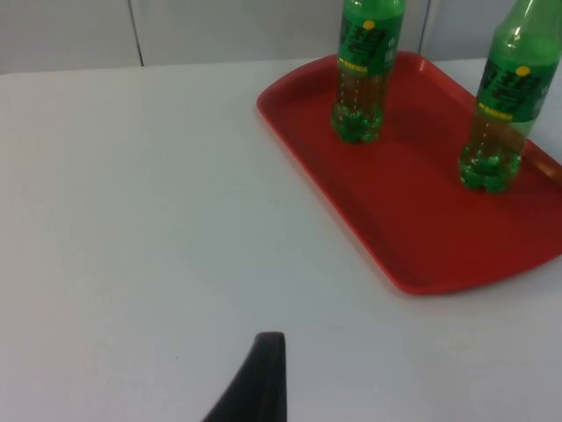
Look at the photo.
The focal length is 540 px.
Check which of the spot at pixel column 410, row 190 and the spot at pixel column 187, row 378 is farther from the camera. Answer in a sentence.
The spot at pixel column 410, row 190 is further.
Is distance camera to the spot at pixel column 485, row 185 smaller than 0.9 m?
Yep
For this image, determine the depth of the spot at pixel column 114, row 236. No need to be exact. Tell me briefly.
0.53 m, roughly.
What distance separates the spot at pixel column 187, row 378 from the spot at pixel column 81, row 158? No need to be exact. Tell me briefly.
Estimated: 0.31 m.
How far off is the spot at pixel column 81, row 158 from whoever took this picture? No need to be exact. Answer in a sentence.
The depth is 0.61 m.
How far is the spot at pixel column 114, row 236 from the spot at pixel column 410, row 190? No need to be exact. Answer in a sentence.
That's roughly 0.31 m.
is the spot at pixel column 350, row 194 further away than 0.3 m from cam
Yep
